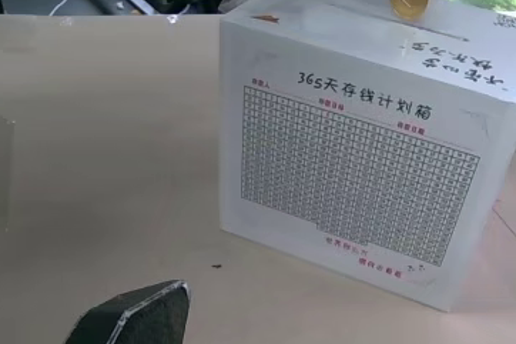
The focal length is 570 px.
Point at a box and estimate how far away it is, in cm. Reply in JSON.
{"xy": [371, 126], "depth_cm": 30.2}
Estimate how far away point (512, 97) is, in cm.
26.9
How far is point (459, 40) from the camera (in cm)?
30.4
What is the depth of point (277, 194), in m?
0.350
